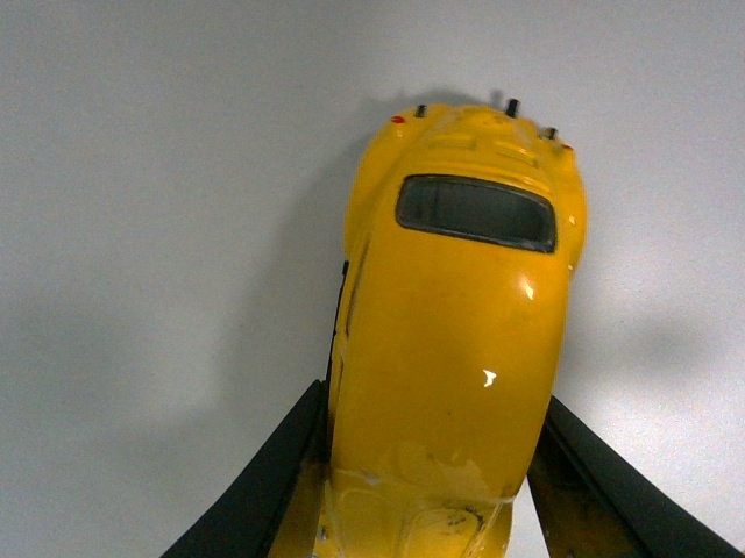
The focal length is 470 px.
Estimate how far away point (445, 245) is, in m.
0.070
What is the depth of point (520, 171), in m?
0.073
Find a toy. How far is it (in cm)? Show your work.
Location: (455, 348)
Edge pixels: (337, 323), (562, 344)
Apparent size = √((562 − 337)² + (344 − 323)²) = 226 px
Physical size ≈ 3.6 cm
Depth = focal length × physical size / apparent size = 470 × 3.6 / 226 = 7.5 cm
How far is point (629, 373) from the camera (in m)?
0.109
